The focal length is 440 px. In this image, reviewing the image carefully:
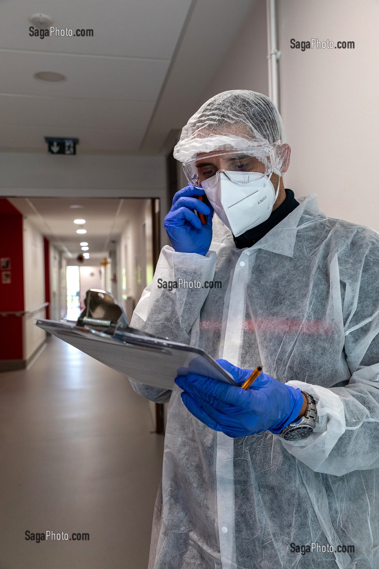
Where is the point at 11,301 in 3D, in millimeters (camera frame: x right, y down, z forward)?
(-2805, 273, 6941)

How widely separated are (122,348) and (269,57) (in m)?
1.36

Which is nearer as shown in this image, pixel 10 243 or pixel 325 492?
pixel 325 492

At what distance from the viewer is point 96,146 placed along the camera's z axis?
3615 mm

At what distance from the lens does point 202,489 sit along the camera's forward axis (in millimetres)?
1038

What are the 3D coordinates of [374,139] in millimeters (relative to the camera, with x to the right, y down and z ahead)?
(459, -360, 1089)

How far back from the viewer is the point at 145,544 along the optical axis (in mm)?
2500

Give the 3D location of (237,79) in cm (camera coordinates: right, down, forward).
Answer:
(22, -95, 204)

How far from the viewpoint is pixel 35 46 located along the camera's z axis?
2.03m

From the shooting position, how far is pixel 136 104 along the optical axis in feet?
9.06

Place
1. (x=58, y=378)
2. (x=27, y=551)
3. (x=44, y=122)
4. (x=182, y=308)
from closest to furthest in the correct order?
(x=182, y=308)
(x=27, y=551)
(x=44, y=122)
(x=58, y=378)

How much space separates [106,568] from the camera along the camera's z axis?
90.3 inches

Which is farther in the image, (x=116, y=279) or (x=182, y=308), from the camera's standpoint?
(x=116, y=279)

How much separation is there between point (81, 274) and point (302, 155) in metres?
17.4

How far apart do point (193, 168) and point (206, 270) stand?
0.27m

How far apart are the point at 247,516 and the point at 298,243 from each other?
0.61 meters

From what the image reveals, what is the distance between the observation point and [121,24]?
188cm

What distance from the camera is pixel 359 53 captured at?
113cm

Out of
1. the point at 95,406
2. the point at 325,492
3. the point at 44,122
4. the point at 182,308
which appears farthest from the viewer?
the point at 95,406

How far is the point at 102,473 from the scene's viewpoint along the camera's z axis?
3.30 m

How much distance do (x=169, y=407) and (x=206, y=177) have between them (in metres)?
0.62

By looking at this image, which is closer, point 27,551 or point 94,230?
point 27,551

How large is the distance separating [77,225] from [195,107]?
5.42 metres
